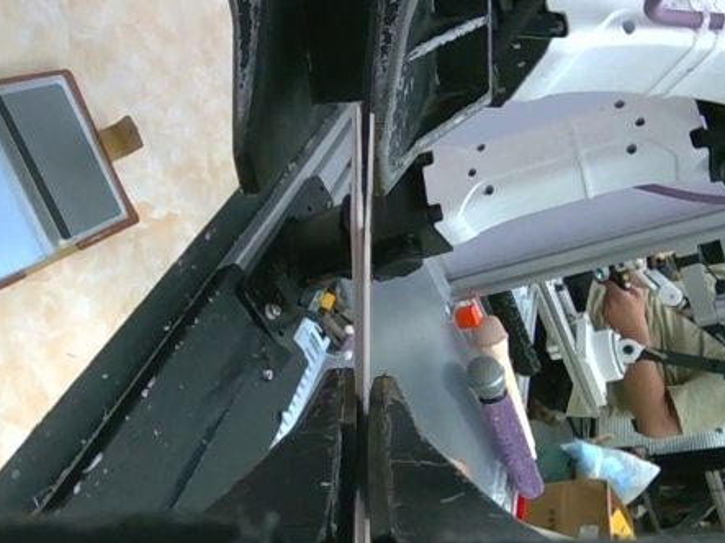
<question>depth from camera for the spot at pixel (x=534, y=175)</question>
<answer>20.4 inches</answer>
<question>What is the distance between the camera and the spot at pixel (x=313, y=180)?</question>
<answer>27.4 inches</answer>
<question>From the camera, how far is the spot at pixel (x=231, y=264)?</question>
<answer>22.0 inches</answer>
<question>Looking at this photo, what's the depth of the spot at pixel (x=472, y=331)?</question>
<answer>38.1 inches</answer>
